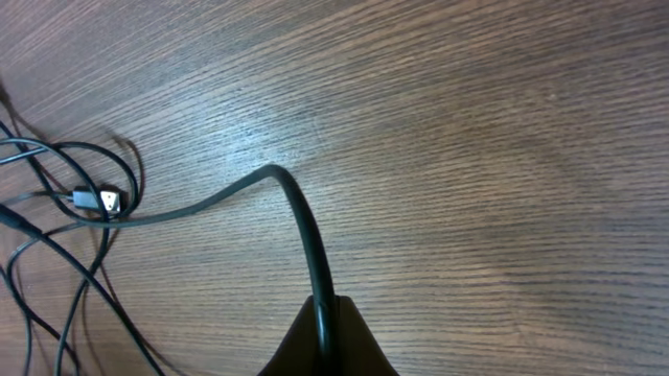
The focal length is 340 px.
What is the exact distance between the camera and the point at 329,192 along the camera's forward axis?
0.500ft

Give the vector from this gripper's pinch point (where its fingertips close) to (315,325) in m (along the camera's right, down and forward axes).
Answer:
(-0.003, -0.005, -0.022)

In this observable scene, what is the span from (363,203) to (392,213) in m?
0.013

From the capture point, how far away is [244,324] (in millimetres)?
187

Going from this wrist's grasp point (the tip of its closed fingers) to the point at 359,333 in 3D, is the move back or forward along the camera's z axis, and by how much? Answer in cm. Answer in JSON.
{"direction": "back", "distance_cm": 2.6}

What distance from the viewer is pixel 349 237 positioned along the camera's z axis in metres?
0.152

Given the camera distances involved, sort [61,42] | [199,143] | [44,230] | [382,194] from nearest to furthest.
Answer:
[382,194]
[199,143]
[61,42]
[44,230]

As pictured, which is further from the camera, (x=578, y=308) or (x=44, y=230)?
(x=44, y=230)

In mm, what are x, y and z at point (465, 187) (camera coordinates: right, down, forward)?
(51, 0, 129)

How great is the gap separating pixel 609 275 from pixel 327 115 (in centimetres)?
11.9

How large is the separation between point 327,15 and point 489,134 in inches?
3.15

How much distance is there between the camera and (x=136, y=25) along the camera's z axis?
0.181 m

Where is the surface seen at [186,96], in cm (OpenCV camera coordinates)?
(-7.5, -4.7, 17.5)

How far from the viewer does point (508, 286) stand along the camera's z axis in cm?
12.9

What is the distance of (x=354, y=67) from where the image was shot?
13.8cm

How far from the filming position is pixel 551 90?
0.113 meters

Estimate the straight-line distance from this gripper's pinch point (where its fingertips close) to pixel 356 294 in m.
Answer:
0.064

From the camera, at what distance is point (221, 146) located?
0.172m

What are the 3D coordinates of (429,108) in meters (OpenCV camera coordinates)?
(0.037, -0.030, 0.129)

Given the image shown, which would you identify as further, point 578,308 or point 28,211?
point 28,211

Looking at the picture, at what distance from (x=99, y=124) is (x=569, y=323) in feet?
0.851

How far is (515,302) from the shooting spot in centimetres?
12.9

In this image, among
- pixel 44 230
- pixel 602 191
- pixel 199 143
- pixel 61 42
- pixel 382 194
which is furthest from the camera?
pixel 44 230

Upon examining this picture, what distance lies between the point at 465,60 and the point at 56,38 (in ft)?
0.786

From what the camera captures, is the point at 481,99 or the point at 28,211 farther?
the point at 28,211

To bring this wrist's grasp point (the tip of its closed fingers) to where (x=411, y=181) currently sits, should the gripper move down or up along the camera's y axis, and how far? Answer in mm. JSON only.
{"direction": "up", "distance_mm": 37}
